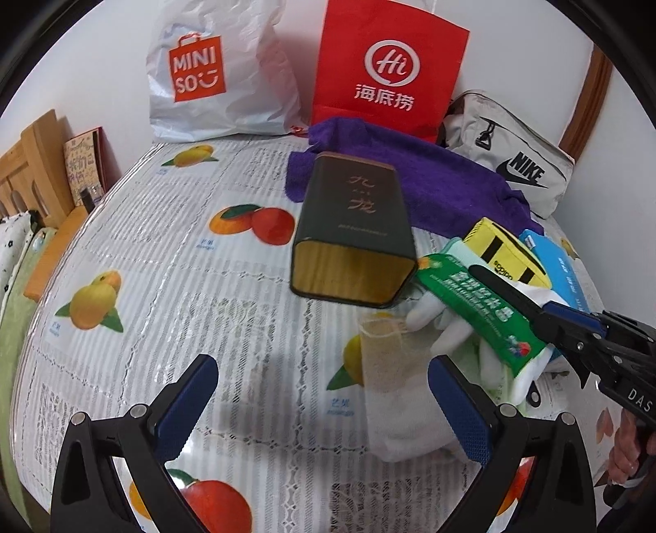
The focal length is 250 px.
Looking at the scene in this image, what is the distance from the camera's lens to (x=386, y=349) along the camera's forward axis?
166mm

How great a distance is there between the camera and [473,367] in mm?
144

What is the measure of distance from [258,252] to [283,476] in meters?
0.169

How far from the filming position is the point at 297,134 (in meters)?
0.358

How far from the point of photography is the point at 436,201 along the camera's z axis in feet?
0.770

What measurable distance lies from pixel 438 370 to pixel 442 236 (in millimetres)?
206

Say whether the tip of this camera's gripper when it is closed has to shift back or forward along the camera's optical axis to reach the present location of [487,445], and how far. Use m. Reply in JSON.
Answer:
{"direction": "back", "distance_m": 0.077}

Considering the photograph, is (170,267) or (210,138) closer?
(170,267)

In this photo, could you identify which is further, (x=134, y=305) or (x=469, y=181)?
(x=469, y=181)

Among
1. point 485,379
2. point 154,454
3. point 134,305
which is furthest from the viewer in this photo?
point 134,305

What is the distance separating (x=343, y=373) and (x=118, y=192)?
343 millimetres

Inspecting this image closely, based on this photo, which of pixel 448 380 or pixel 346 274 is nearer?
pixel 448 380

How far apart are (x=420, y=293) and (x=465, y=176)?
0.309 m

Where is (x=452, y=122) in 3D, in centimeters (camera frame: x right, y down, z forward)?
(24.8, -31.2, 36.4)

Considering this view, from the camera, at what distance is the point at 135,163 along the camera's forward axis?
27.2 cm

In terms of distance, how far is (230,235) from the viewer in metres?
0.214

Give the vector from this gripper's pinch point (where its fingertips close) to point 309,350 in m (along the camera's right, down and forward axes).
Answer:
(-0.009, 0.010, 0.035)

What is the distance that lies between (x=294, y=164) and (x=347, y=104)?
222 millimetres

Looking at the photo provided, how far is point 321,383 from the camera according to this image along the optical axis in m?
0.153

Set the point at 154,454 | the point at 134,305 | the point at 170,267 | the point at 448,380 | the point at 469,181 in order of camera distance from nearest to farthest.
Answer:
the point at 154,454 → the point at 448,380 → the point at 134,305 → the point at 170,267 → the point at 469,181

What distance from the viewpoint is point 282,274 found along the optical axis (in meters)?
0.198

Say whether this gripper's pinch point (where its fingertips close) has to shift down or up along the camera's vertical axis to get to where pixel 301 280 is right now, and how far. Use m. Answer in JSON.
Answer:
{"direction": "up", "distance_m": 0.038}

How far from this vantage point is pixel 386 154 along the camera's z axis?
0.352 m

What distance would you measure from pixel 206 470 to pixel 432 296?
190mm

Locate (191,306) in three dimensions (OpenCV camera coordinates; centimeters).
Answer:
(-9.8, 1.6, 16.9)

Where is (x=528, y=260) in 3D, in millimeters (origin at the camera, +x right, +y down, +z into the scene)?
(201, -24, 186)

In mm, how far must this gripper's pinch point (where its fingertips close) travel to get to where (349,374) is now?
42
